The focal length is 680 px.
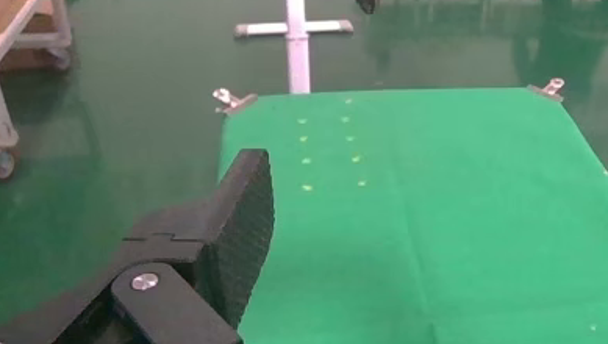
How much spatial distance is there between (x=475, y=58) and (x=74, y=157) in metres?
1.738

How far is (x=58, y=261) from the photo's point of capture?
2036 mm

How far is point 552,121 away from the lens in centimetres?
117.0

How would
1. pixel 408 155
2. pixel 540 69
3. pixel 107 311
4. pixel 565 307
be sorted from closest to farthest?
pixel 107 311, pixel 565 307, pixel 408 155, pixel 540 69

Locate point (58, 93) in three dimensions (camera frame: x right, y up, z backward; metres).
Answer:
(-0.916, 0.310, -2.856)

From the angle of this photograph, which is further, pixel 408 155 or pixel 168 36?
pixel 168 36

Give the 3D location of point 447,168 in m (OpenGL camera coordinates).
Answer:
(0.235, 0.006, -1.092)

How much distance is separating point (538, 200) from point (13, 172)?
1.897 m

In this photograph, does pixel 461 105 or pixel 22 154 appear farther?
pixel 22 154

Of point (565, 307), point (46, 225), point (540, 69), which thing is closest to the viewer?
point (565, 307)

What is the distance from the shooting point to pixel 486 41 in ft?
10.607

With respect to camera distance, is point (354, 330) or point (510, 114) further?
point (510, 114)

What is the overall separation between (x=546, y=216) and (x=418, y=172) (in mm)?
226

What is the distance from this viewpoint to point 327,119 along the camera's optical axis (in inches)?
49.87

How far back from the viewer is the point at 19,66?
308.0 cm

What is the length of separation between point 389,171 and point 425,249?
196 mm

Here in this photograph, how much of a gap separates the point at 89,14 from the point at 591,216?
302.8cm

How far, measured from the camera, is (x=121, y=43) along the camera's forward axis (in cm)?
320.2

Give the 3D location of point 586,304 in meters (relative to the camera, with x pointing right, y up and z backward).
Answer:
(0.356, -0.169, -0.820)

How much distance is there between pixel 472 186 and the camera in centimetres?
104.7

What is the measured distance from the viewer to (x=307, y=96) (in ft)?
4.404

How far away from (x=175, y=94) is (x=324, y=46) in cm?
89.2

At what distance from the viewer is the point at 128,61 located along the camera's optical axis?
3.037 metres
